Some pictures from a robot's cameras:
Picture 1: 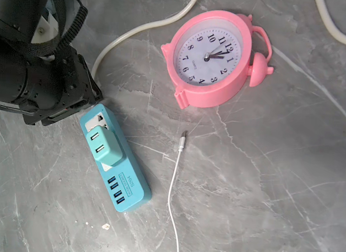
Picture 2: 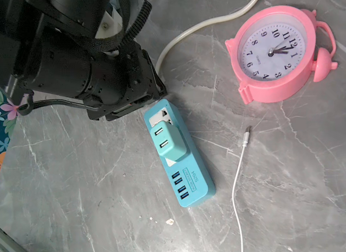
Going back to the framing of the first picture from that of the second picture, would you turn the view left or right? Right.
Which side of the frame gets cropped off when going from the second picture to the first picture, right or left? Left.
